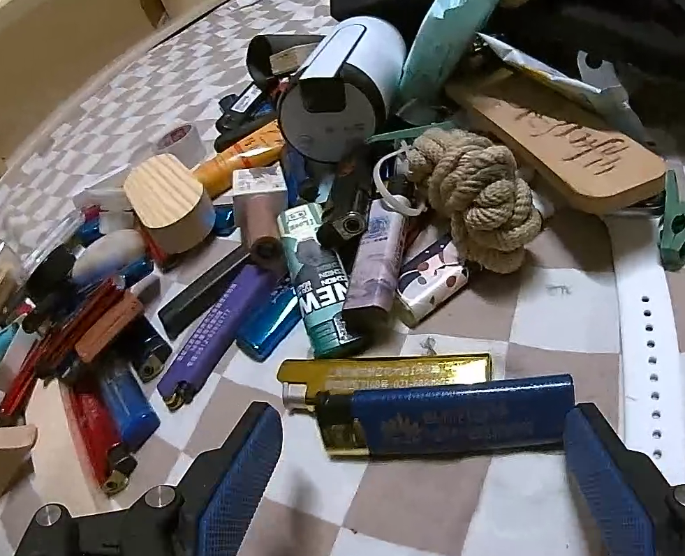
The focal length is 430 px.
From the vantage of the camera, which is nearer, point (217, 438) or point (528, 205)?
point (528, 205)

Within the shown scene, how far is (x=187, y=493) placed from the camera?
0.08 m

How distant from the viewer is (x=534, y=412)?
0.11 meters

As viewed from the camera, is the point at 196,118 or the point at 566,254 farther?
the point at 196,118

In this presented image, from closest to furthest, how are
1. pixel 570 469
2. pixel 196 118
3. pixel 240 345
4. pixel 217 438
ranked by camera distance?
pixel 570 469, pixel 217 438, pixel 240 345, pixel 196 118

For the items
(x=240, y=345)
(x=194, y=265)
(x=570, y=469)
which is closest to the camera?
(x=570, y=469)

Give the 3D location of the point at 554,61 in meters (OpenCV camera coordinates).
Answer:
(0.122, -0.134, 0.214)

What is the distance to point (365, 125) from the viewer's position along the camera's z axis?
22.8 centimetres

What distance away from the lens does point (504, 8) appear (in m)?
0.22

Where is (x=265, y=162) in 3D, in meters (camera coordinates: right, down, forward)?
(-0.057, -0.081, 0.298)

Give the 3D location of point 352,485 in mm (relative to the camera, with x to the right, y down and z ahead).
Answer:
(1, 66, 127)

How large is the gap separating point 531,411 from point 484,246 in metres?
0.06

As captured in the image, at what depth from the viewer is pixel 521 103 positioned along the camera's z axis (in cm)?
19.6

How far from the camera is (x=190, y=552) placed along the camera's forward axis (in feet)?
0.21

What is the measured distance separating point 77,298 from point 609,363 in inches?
11.98

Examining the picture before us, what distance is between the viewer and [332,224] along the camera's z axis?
0.18m

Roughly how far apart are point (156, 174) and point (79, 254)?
0.10 metres

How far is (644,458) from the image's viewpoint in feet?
0.23

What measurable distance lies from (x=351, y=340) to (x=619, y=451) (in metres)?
0.10

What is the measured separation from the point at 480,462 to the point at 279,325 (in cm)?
10.2

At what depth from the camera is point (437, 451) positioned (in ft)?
0.40

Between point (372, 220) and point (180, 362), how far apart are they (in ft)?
0.35

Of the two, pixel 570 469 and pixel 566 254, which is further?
pixel 566 254
